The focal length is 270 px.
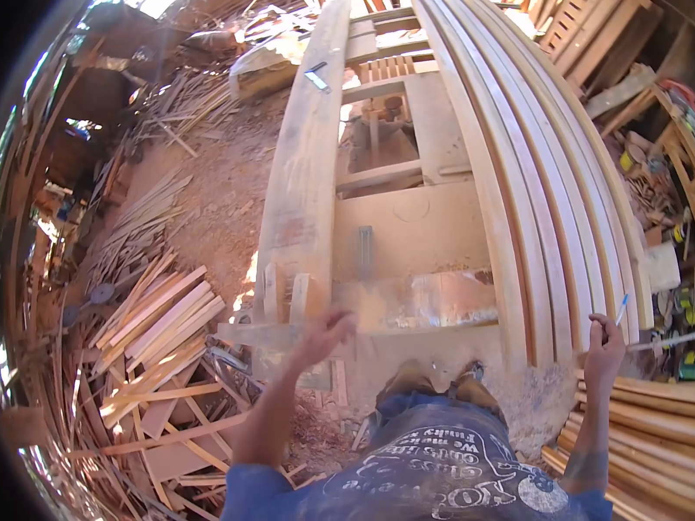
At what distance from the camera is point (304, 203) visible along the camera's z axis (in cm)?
71.9

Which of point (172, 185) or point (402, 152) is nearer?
point (402, 152)

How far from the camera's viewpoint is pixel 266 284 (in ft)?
2.132

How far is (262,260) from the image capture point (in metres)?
0.714

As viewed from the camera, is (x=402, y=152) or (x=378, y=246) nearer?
(x=378, y=246)

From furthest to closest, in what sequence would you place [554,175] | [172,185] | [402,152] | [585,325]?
[172,185]
[402,152]
[554,175]
[585,325]

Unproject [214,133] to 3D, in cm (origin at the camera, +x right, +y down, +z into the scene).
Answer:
(-155.8, -143.3, 254.1)

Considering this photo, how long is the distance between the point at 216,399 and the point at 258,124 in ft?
8.030

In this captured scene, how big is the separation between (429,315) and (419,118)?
1.982ft

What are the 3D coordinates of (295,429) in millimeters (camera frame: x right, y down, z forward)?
(-337, 994, 1347)

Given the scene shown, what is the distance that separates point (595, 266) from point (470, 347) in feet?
3.167

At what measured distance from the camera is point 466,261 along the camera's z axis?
0.580 meters

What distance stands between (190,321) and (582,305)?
2038mm

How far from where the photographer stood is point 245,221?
6.373ft

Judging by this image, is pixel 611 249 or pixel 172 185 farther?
pixel 172 185

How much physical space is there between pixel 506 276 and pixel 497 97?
48.5 centimetres

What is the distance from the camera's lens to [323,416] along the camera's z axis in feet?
4.417

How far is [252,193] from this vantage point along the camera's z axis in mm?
2033

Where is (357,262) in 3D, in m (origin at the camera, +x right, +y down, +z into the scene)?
(0.025, 0.005, 0.652)

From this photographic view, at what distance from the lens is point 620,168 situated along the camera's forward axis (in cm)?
104.3

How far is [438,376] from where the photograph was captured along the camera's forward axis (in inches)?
49.92

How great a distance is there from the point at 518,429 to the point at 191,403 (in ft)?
6.541

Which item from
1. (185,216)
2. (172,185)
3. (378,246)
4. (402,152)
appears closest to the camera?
(378,246)
